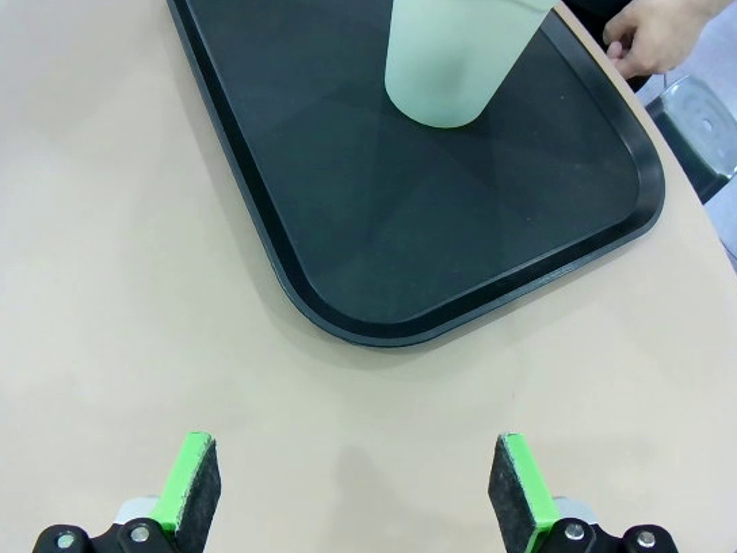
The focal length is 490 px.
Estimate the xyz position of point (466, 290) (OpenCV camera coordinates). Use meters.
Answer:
(0.053, 0.007, 0.264)

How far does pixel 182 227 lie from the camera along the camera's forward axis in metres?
0.261

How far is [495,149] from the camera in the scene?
0.292m

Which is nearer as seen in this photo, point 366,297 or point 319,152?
point 366,297

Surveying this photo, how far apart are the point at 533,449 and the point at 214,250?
0.205 metres

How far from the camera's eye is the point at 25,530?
0.657 ft

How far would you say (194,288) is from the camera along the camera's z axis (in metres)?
0.252

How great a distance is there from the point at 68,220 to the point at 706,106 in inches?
50.53

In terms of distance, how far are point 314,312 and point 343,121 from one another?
0.121m

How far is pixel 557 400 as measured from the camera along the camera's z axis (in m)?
0.254

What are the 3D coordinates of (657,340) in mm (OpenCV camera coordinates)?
(183, 38, 272)

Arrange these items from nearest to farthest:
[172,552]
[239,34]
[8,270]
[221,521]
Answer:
1. [172,552]
2. [221,521]
3. [8,270]
4. [239,34]

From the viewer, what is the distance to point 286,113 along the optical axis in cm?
28.4

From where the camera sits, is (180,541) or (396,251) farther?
(396,251)

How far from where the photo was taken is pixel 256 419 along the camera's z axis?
0.775ft

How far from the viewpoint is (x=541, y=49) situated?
1.065ft

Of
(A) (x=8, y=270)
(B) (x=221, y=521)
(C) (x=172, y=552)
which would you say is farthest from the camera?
(A) (x=8, y=270)

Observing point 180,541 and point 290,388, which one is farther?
point 290,388

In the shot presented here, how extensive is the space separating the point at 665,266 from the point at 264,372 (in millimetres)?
262

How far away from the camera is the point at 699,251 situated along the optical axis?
29.5 cm

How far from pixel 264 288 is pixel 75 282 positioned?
0.370 ft

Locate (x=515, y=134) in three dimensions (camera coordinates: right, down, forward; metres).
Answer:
(0.094, -0.091, 0.298)

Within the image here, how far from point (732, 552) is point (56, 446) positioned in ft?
1.452
